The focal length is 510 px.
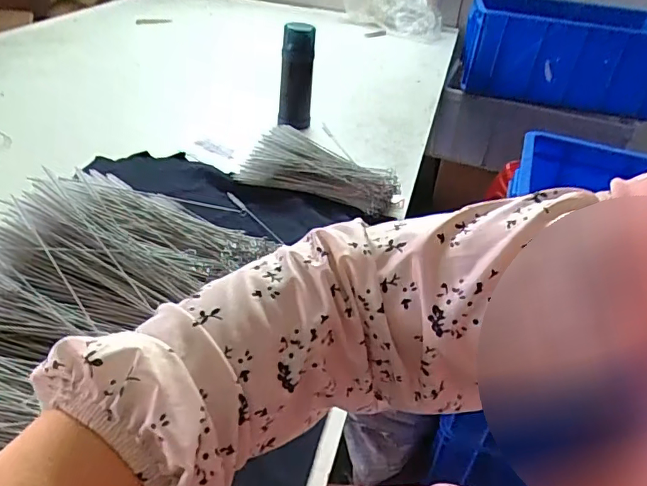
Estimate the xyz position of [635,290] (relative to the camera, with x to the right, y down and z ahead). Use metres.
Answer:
(0.137, 0.021, 0.223)

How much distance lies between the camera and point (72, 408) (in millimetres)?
188

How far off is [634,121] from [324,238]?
1510mm

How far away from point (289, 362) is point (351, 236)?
0.068m

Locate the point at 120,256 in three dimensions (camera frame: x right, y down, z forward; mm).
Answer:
(-203, 14, 503)

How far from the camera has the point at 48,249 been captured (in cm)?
49.6

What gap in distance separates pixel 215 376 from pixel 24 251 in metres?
0.387

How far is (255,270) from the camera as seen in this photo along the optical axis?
0.803ft

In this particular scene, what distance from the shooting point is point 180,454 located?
6.90 inches

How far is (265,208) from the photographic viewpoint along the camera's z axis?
2.619 feet

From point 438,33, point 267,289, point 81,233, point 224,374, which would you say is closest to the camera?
point 224,374

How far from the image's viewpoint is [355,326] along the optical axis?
0.771 feet

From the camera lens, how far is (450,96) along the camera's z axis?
148.7 cm

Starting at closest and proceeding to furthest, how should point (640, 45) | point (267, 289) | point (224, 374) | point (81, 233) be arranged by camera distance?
point (224, 374) → point (267, 289) → point (81, 233) → point (640, 45)

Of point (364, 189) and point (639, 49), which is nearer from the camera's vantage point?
point (364, 189)

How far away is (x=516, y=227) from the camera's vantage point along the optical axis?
22.6 cm

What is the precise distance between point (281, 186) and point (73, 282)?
1.377ft

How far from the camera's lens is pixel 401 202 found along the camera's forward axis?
2.840 feet

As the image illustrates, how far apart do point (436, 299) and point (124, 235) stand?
1.343 ft

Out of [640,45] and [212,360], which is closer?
[212,360]

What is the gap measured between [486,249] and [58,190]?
486 mm

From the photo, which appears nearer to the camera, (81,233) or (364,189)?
(81,233)

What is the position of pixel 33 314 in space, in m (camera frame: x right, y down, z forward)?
(-0.264, 0.065, 0.459)
